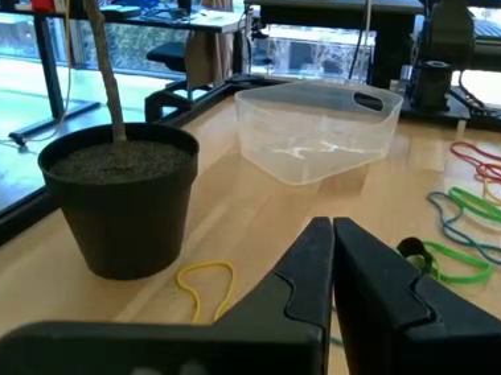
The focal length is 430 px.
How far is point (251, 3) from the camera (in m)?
1.130
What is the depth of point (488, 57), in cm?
103.7
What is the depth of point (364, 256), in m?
0.081
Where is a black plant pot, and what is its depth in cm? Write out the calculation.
Pixel: (126, 217)
Opposite edges: (57, 201), (188, 201)
Size in the image = 188 - 57 = 131 px
True size ≈ 9.4 cm
Depth = focal length · true size / size in the image = 430 · 9.4 / 131 = 30.9 cm
